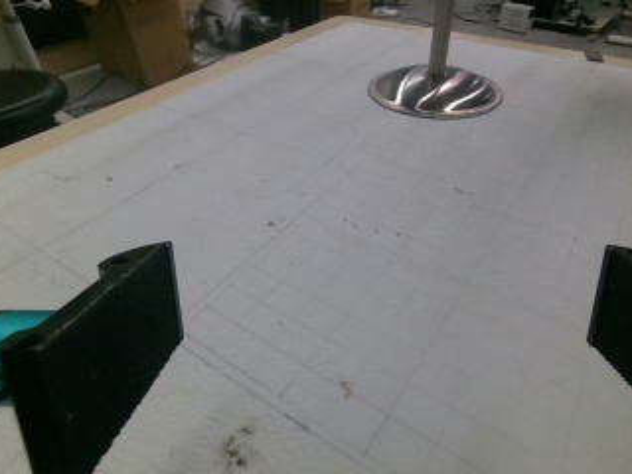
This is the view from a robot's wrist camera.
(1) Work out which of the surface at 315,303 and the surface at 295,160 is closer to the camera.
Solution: the surface at 315,303
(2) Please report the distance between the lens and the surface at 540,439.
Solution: ~0.183 metres
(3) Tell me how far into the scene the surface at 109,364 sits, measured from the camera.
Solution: ~0.067 metres
